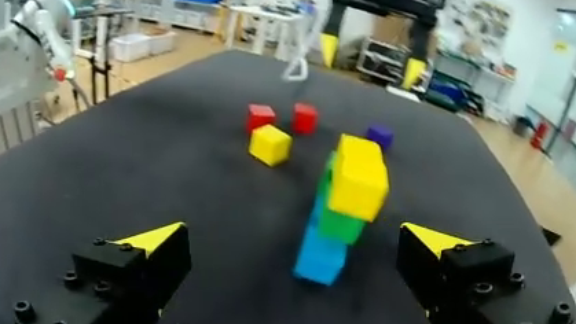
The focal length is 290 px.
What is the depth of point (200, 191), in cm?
25.6
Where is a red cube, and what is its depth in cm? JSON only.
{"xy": [305, 114], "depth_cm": 40.7}
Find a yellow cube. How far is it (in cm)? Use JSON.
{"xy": [270, 143], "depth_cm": 31.4}
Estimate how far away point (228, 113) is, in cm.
41.5
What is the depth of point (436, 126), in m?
0.577
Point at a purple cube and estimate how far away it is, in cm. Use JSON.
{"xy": [385, 136], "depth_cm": 40.4}
